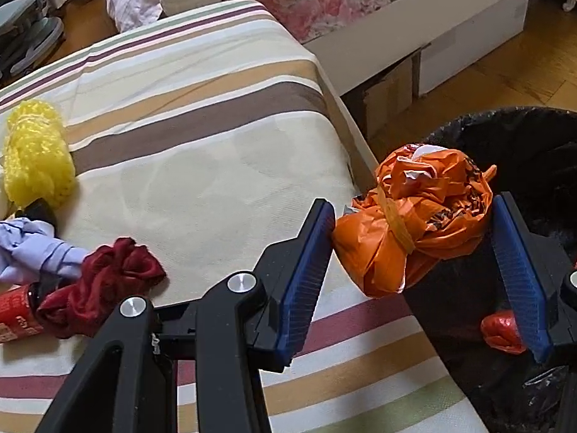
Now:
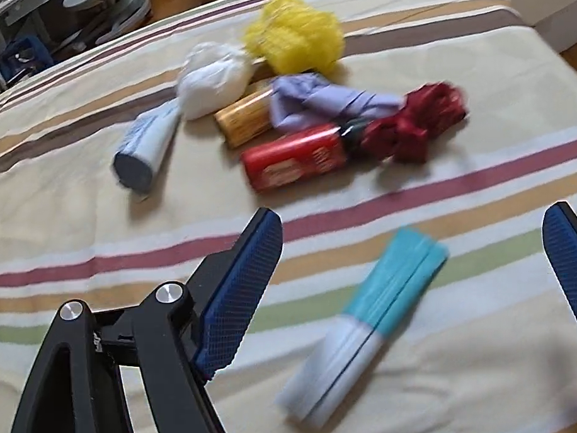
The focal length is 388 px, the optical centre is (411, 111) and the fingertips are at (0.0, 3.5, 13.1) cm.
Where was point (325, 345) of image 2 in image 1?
out of view
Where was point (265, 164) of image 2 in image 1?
out of view
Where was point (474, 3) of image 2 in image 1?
[257, 72]
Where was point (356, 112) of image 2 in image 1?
[53, 269]
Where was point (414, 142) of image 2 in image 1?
[82, 323]
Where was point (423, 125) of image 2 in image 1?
[90, 304]
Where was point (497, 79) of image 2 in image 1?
[230, 209]
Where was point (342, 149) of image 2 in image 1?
[35, 318]
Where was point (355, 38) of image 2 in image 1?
[104, 141]
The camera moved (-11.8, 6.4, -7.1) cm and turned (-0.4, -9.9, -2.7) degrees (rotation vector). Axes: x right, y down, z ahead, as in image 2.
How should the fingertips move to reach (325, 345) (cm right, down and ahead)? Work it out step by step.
In image 1: out of view, so can't triangulate
Estimated depth ~ 11.8 cm
Right of the camera ~ -3.1 cm
Down from the camera ~ 8.3 cm
From the fingertips = (right, down, depth) - fingertips = (-3.1, 8.3, 11.8) - (0.0, 3.5, 13.1) = (-3.1, 4.8, -1.3) cm
If I closed now, would that point be between the fingertips? no
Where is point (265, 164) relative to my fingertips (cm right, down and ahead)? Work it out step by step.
In image 1: out of view, so can't triangulate
Estimated depth ~ 17.6 cm
Right of the camera ~ -7.0 cm
Down from the camera ~ 2.5 cm
From the fingertips = (right, down, depth) - fingertips = (-7.0, 2.5, 17.6) - (0.0, 3.5, 13.1) = (-7.0, -1.0, 4.5) cm
If I closed now, would that point be between the fingertips? no
